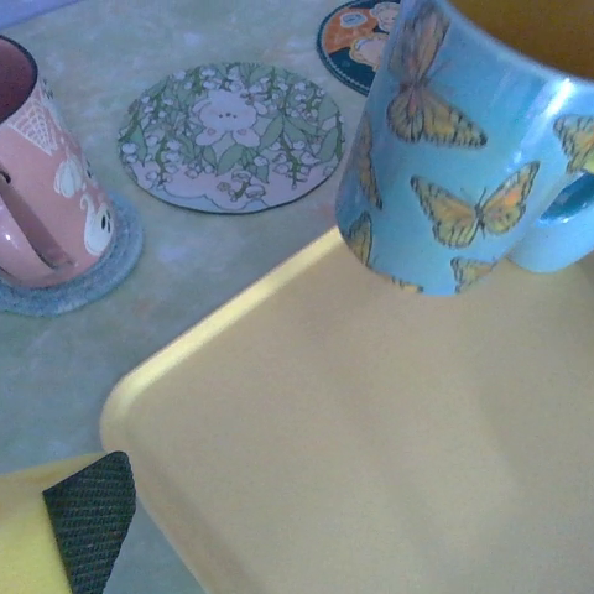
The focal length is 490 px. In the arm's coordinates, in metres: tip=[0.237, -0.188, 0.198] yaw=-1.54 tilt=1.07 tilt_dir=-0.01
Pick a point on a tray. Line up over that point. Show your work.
Tray: at (337, 433)
Going straight down, the gripper lands at: (339, 542)
Offset right in the picture ~ -0.003 m
Offset up in the picture ~ 0.055 m
Picture right, in the arm's axes = (cos(yaw), sin(yaw)) = (cos(-1.54), sin(-1.54)) = (0.031, -1.000)
Picture up, in the arm's axes = (-sin(yaw), cos(yaw)) = (1.000, 0.031)
Move = offset right * picture right + offset up * picture up = -0.003 * (0.031, -1.000) + 0.055 * (1.000, 0.031) = (0.055, 0.005) m
Target = tip + move = (0.237, -0.188) + (0.055, 0.005) = (0.292, -0.183) m
Distance to move = sqrt(0.055**2 + 0.005**2) = 0.055 m
Lined up already (within 0.02 m)? 0.055 >= 0.02, so no
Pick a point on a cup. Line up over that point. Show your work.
Cup: at (484, 162)
Going straight down, the gripper lands at: (339, 542)
Offset right in the picture ~ 0.039 m
Offset up in the picture ~ 0.095 m
Picture right, in the arm's axes = (cos(yaw), sin(yaw)) = (cos(-1.54), sin(-1.54)) = (0.031, -1.000)
Picture up, in the arm's axes = (-sin(yaw), cos(yaw)) = (1.000, 0.031)
Move = offset right * picture right + offset up * picture up = 0.039 * (0.031, -1.000) + 0.095 * (1.000, 0.031) = (0.096, -0.036) m
Target = tip + move = (0.237, -0.188) + (0.096, -0.036) = (0.333, -0.224) m
Distance to move = sqrt(0.096**2 + (-0.036)**2) = 0.103 m
Lined up already (within 0.02 m)? 0.103 >= 0.02, so no
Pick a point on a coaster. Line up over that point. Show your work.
Coaster: at (230, 137)
Going straight down, the gripper lands at: (339, 542)
Offset right in the picture ~ -0.098 m
Offset up in the picture ~ 0.291 m
Picture right, in the arm's axes = (cos(yaw), sin(yaw)) = (cos(-1.54), sin(-1.54)) = (0.031, -1.000)
Picture up, in the arm's axes = (-sin(yaw), cos(yaw)) = (1.000, 0.031)
Move = offset right * picture right + offset up * picture up = -0.098 * (0.031, -1.000) + 0.291 * (1.000, 0.031) = (0.288, 0.107) m
Target = tip + move = (0.237, -0.188) + (0.288, 0.107) = (0.525, -0.081) m
Distance to move = sqrt(0.288**2 + 0.107**2) = 0.307 m
Lined up already (within 0.02 m)? 0.307 >= 0.02, so no
